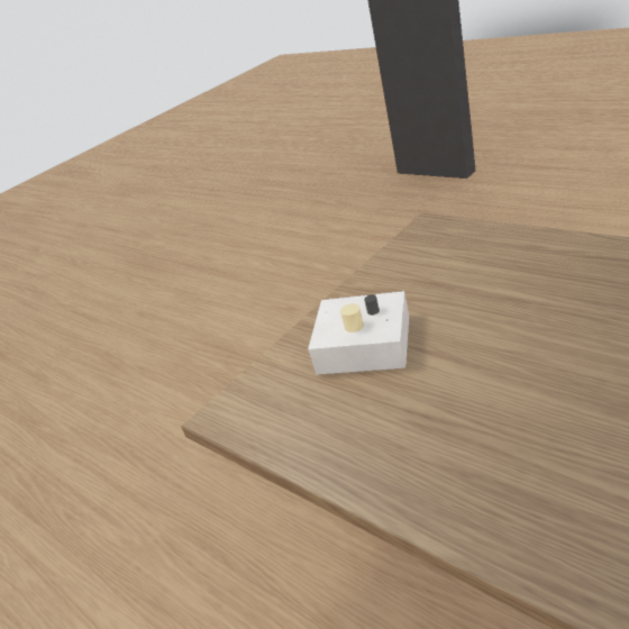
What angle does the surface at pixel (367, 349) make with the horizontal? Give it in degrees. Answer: 88°
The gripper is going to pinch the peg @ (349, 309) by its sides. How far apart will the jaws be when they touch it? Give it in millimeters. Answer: 35 mm
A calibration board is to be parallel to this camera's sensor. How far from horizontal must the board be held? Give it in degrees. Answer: 57°
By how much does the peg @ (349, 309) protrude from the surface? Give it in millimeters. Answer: 37 mm
